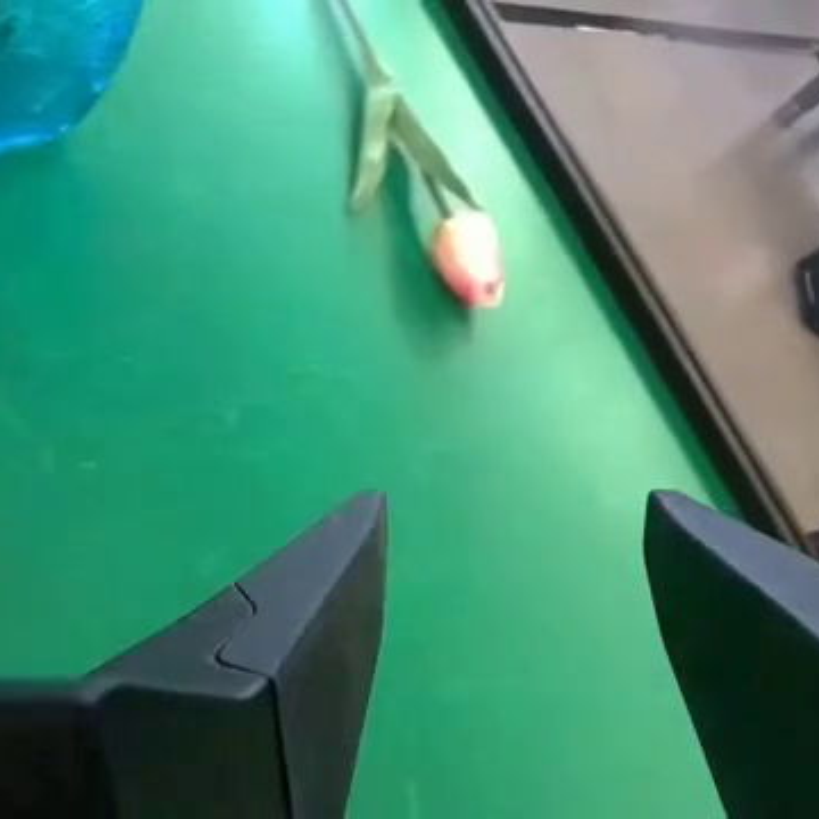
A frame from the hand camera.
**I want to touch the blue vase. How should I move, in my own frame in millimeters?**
left: 157 mm, up: 76 mm, forward: 159 mm

